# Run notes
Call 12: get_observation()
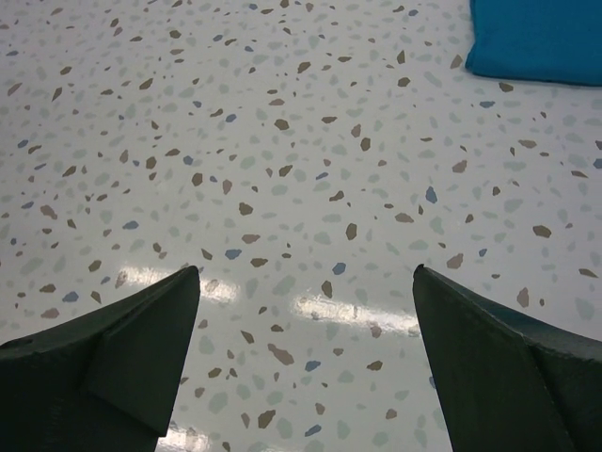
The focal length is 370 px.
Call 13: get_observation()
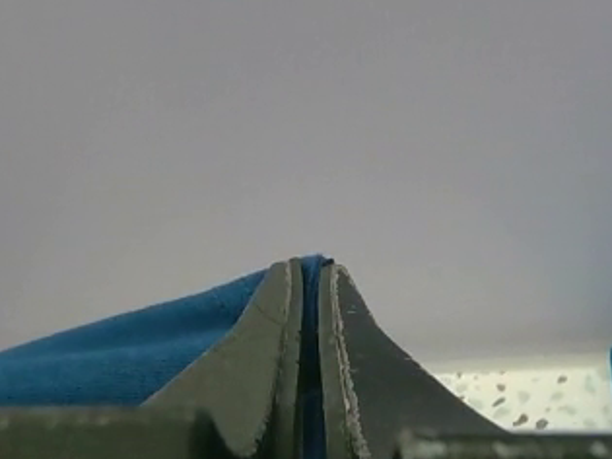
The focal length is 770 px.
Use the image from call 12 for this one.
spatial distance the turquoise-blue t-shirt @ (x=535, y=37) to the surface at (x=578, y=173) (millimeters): 195
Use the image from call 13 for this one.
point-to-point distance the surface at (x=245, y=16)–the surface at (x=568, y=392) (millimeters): 527
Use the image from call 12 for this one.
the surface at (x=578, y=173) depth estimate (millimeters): 422
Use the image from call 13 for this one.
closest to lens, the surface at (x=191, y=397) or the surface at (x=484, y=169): surface at (x=191, y=397)
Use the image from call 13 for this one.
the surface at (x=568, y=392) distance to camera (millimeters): 841
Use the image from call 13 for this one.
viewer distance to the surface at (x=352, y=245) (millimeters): 851
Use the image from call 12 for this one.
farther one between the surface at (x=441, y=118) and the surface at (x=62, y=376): surface at (x=441, y=118)
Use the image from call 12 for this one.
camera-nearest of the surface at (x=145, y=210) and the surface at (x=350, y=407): surface at (x=350, y=407)
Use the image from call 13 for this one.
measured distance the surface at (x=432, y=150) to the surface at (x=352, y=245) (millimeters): 155
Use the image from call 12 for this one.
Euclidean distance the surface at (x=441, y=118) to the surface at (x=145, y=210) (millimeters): 387
